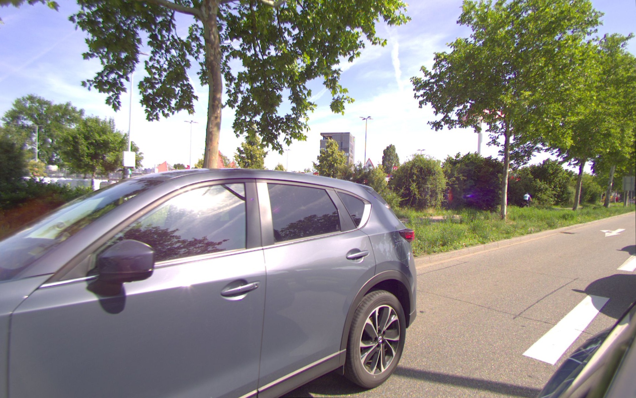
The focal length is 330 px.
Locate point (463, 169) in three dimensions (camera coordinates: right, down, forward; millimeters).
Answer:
(11902, -1933, 26182)

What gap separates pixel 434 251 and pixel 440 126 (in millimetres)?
10323

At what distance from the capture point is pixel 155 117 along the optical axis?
8819mm

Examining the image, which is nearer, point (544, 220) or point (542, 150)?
point (544, 220)

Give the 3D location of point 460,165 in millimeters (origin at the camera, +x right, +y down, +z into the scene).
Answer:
(11739, -2275, 26255)

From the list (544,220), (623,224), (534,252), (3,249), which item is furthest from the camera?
(623,224)

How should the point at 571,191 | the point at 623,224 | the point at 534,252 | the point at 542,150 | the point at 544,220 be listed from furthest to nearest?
the point at 571,191 > the point at 542,150 > the point at 623,224 > the point at 544,220 > the point at 534,252

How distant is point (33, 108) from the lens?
78151 millimetres

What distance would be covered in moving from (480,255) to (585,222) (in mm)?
14020

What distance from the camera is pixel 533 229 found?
511 inches

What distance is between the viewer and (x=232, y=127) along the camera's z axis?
968 centimetres

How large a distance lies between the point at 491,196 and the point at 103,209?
3121 centimetres

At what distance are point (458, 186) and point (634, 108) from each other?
1198 centimetres

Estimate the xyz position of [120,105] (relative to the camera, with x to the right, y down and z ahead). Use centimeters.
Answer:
(-442, -197, 753)

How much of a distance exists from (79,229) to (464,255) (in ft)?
27.1

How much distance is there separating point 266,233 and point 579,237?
1371 cm

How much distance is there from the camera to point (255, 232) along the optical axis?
371cm

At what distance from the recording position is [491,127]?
17205mm

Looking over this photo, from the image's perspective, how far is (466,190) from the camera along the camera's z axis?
2973 cm

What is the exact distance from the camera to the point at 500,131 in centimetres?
1606

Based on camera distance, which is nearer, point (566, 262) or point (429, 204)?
point (566, 262)

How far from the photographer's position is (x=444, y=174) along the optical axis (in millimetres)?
26178

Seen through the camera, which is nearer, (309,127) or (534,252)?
(309,127)
